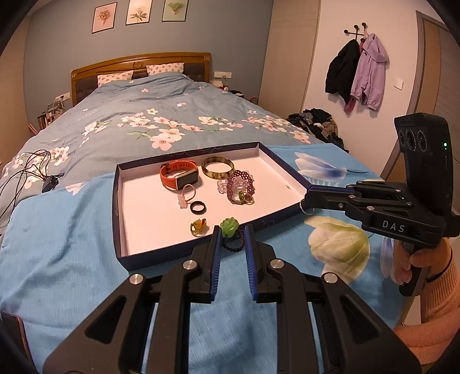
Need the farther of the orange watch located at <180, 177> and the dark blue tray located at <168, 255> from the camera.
orange watch
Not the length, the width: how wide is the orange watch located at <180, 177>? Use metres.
0.062
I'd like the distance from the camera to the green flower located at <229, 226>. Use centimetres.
12.7
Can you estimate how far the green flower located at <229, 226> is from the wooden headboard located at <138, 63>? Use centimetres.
222.0
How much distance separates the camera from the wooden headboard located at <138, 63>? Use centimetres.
145.7
